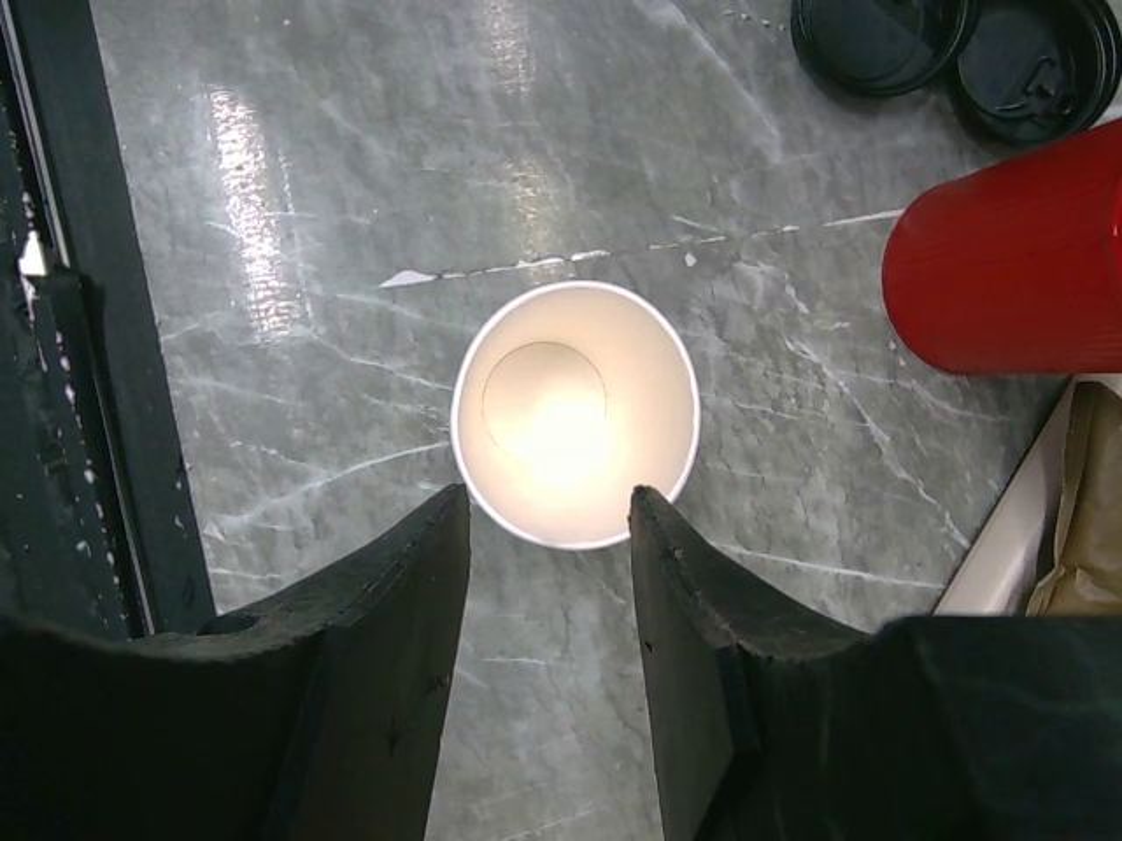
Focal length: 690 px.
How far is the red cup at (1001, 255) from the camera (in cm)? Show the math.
True span ≈ 9.6 cm
Edges: (1001, 163), (1001, 372)
Span in the image = 372 - 163 = 209 px
Depth = focal length * true span / span in the image = 690 * 9.6 / 209 = 31.7 cm
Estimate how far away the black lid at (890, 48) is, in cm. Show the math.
True span ≈ 8.6 cm
Edges: (796, 48), (961, 48)
Span in the image = 961 - 796 = 165 px
Depth = focal length * true span / span in the image = 690 * 8.6 / 165 = 36.0 cm
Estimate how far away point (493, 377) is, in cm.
33.3
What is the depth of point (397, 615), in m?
0.091
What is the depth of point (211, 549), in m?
0.321
